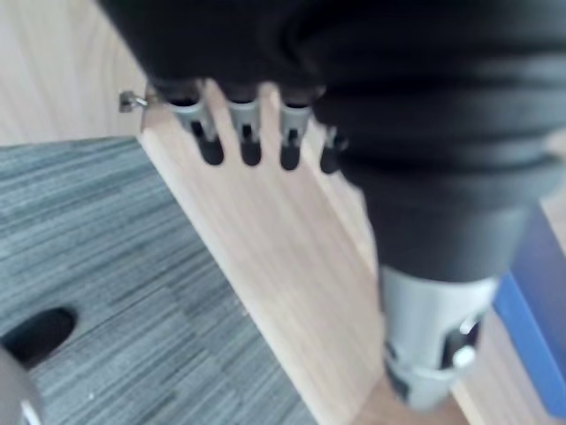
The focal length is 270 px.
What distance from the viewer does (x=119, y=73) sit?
37.0cm

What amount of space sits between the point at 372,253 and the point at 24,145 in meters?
0.783

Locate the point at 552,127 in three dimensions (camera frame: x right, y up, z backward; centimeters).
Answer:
(3.7, 1.3, -3.8)

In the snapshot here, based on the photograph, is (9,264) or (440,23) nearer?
(440,23)

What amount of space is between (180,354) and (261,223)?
12.53 inches

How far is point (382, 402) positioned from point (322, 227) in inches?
17.05

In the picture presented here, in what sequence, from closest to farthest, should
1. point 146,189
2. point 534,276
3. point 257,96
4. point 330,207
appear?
point 257,96
point 534,276
point 146,189
point 330,207

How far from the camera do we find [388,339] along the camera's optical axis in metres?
0.063

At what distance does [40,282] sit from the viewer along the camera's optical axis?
45.6 cm

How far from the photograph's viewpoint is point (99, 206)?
52.5cm

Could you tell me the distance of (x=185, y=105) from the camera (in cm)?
12.5

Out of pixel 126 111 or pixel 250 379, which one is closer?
pixel 126 111

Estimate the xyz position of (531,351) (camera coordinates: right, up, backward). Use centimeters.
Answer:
(30.8, -17.2, -33.9)

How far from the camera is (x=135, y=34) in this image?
0.066m

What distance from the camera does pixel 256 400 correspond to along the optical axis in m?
0.597

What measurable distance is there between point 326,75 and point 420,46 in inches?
0.71

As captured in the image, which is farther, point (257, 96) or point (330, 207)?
point (330, 207)

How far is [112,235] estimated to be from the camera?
0.527 m

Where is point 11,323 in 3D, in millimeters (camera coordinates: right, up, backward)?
(-452, -174, -425)

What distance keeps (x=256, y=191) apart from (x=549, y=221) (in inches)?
21.69

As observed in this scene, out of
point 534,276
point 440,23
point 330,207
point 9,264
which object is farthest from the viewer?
point 330,207

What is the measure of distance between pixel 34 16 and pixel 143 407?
59.7 cm

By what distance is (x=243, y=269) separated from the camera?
587mm
